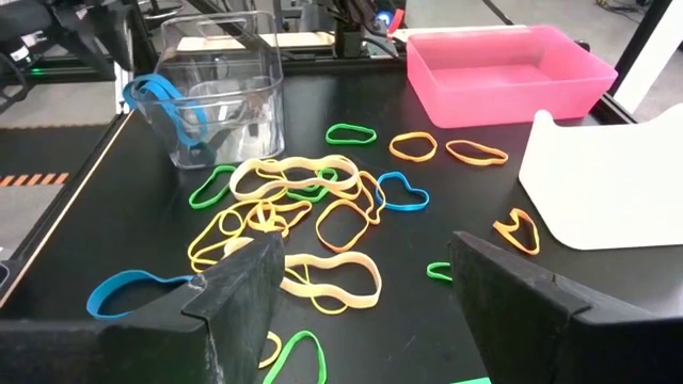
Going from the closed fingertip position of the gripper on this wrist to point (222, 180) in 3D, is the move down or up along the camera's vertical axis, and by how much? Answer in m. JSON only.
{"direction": "up", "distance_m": 0.029}

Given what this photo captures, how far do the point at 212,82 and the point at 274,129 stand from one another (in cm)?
23.3

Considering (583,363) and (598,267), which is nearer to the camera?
(583,363)

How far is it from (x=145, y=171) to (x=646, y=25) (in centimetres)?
195.8

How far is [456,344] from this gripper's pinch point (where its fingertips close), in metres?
0.220

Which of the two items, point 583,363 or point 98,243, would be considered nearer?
point 583,363

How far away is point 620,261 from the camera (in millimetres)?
334

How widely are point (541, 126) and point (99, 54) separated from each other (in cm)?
50.0

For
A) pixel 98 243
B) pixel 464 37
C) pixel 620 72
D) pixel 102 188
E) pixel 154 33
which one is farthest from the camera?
pixel 620 72

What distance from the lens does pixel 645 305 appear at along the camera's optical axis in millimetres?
302

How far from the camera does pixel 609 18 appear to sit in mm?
3019

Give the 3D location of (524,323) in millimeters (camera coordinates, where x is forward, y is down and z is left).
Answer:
(72, 28, -39)

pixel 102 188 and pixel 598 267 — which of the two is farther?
pixel 102 188

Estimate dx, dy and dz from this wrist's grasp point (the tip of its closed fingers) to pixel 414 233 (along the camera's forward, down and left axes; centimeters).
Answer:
(25.4, 2.7, -6.7)

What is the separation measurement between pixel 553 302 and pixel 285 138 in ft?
1.465

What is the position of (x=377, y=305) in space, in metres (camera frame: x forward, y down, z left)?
(0.307, 0.103, -0.033)

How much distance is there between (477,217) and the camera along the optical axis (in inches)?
14.87

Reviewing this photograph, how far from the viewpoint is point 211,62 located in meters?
0.593

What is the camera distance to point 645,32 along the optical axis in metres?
1.456

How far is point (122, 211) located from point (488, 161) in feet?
1.455

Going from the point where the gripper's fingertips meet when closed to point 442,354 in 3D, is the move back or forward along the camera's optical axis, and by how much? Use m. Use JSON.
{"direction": "forward", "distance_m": 0.167}

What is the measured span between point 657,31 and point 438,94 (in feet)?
5.335

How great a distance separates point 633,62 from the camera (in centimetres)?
151.9

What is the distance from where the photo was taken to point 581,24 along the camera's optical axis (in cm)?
293.6

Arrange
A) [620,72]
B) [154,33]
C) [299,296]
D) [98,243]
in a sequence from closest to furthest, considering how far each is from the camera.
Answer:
1. [299,296]
2. [98,243]
3. [154,33]
4. [620,72]

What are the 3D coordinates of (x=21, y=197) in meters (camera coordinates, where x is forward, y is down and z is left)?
(1.713, 0.043, 1.590)

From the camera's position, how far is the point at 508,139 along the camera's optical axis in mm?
475
